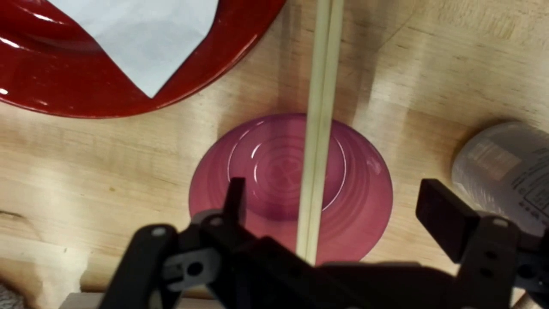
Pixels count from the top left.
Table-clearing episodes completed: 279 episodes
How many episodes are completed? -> 279 episodes have been completed.
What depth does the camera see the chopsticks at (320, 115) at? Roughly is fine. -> 15 centimetres
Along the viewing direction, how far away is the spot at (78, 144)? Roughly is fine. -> 22 centimetres
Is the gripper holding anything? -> No, its jaws look empty.
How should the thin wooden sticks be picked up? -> Grip gently around the middle, keeping them together.
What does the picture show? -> A black gripper is over a light wooden table with a pink round dish, a pair of pale sticks lying across it, a red plate with a white napkin, and a clear container with a label.
